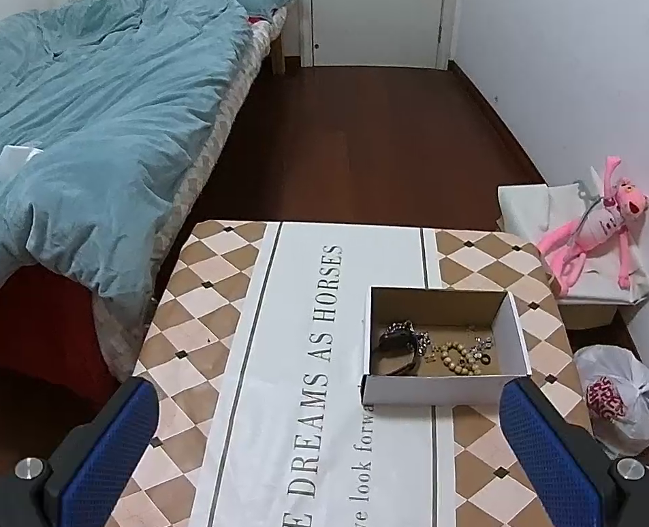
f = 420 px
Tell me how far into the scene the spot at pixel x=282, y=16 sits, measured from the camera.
Roughly 1.798 metres.
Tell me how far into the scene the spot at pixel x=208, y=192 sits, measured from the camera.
Roughly 1.499 metres.
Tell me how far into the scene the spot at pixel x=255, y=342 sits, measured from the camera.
Roughly 0.517 metres.
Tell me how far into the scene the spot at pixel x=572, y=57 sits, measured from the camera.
Roughly 1.078 metres.
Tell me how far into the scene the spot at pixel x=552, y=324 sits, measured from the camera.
Roughly 0.522 metres.
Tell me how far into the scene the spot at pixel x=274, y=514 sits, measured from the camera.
Roughly 0.366 metres.
